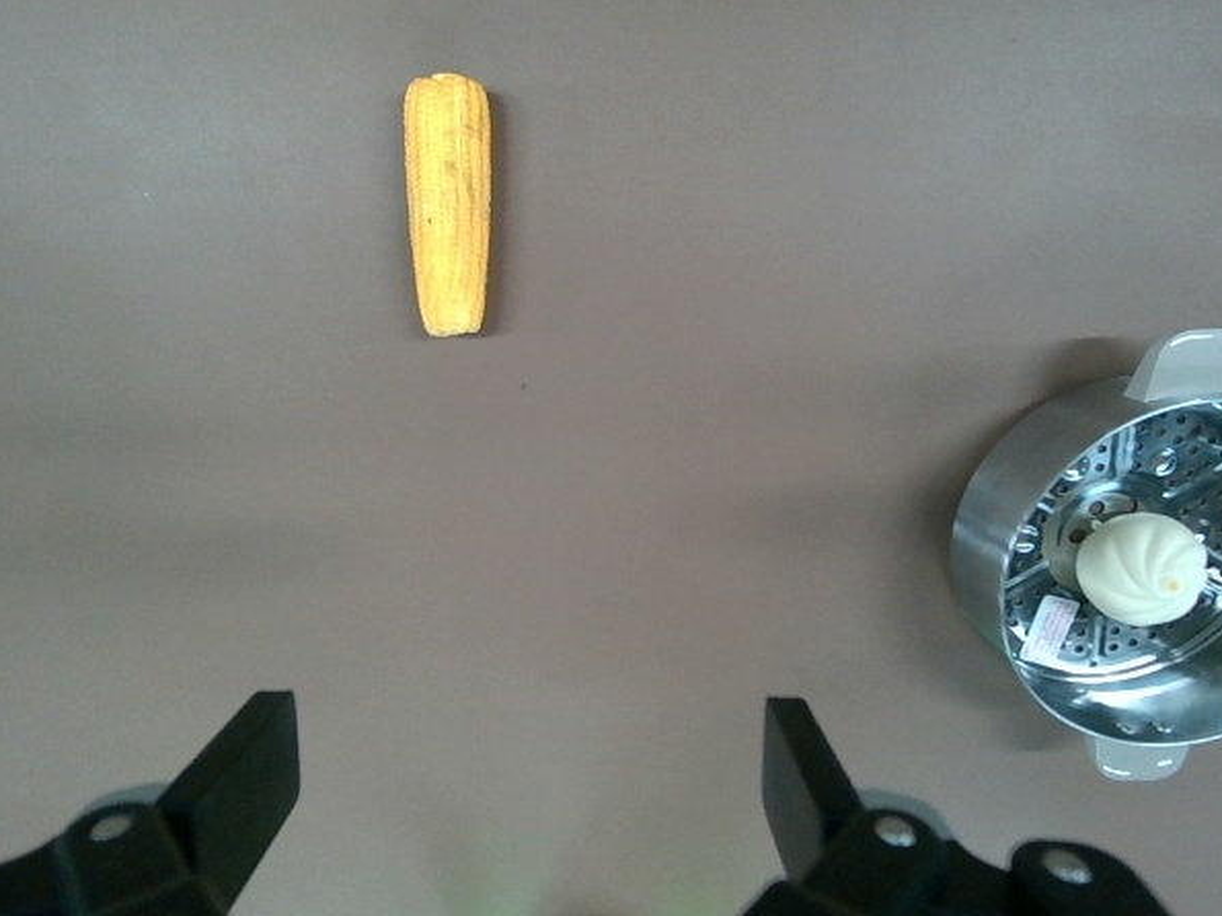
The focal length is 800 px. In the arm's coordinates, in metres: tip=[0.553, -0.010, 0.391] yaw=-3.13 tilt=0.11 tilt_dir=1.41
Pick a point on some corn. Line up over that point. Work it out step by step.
Corn: at (446, 105)
Spot straight below the gripper: (579, 385)
Offset right in the picture ≈ -0.075 m
Offset up in the picture ≈ 0.176 m
Picture right, in the arm's axes = (cos(yaw), sin(yaw)) = (cos(-3.13), sin(-3.13)) = (-1.000, -0.012)
Picture up, in the arm's axes = (-sin(yaw), cos(yaw)) = (0.012, -1.000)
Move = offset right * picture right + offset up * picture up = -0.075 * (-1.000, -0.012) + 0.176 * (0.012, -1.000) = (0.077, -0.175) m
Target = tip + move = (0.553, -0.010) + (0.077, -0.175) = (0.630, -0.185) m
Length of the move = sqrt(0.077^2 + (-0.175)^2) = 0.191 m
Already lined up (within 0.02 m)? 0.191 >= 0.02, so no
